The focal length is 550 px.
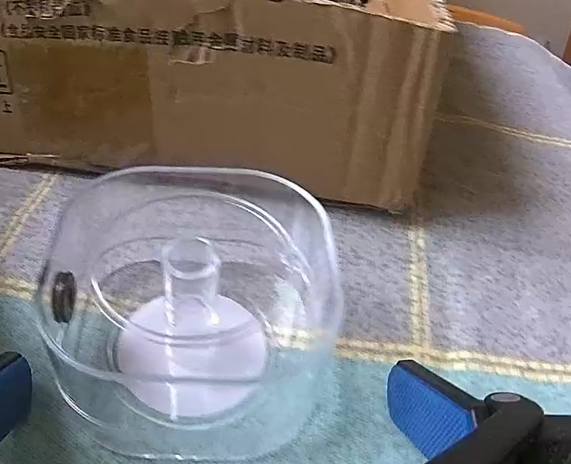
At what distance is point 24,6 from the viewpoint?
0.525ft

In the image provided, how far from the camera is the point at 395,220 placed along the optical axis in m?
0.209

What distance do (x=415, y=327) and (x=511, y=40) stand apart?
0.299 m

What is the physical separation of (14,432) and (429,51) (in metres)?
0.162

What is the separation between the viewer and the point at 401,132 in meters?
0.177

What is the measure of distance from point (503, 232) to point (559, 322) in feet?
0.151

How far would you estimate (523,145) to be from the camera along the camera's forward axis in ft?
0.870

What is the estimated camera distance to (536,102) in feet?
1.008

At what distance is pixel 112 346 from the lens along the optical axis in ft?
0.497

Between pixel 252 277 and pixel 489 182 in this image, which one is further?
pixel 489 182

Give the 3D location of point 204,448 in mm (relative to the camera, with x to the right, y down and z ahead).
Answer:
(-20, 56, 134)

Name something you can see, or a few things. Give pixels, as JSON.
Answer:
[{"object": "clear squarish container", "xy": [192, 311]}]

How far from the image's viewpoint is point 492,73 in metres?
0.326

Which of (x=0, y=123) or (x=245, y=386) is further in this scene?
(x=0, y=123)

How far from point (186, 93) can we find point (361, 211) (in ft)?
0.260

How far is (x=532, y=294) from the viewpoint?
189mm

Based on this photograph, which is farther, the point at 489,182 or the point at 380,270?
the point at 489,182

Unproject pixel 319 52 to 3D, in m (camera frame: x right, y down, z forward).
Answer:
(0.011, -0.055, 0.163)
